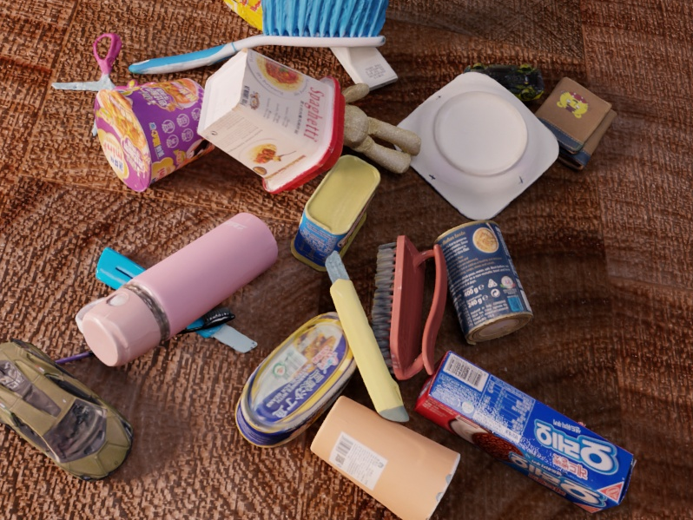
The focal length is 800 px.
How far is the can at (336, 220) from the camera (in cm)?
84.6
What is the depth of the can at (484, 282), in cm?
84.3
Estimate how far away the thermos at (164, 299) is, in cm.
76.6
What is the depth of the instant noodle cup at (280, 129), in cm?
82.9
